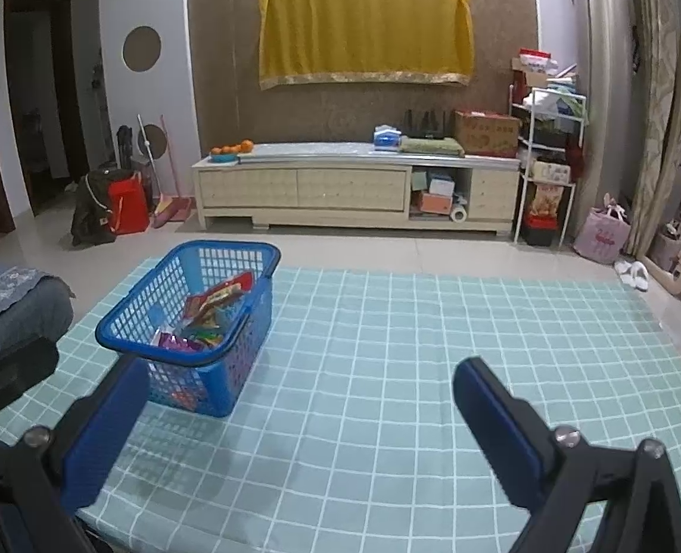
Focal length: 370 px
The extra depth of pixel (111,6) over pixel (403,418) is 103 cm.
The distance from the camera to pixel (409,235) is 183 cm.
The distance from the camera to pixel (310,314) is 60 cm.
The range from the camera to pixel (118,265) is 158 cm.
The distance from pixel (403,418) to pixel (540,19) is 215 cm.
The Euclidean distance from pixel (111,6) to pixel (409,235) measures 229 cm.
Pixel (385,380) appears at a camera distance of 47 cm.
In this image, the depth of pixel (540,19) is roughly 143 cm.
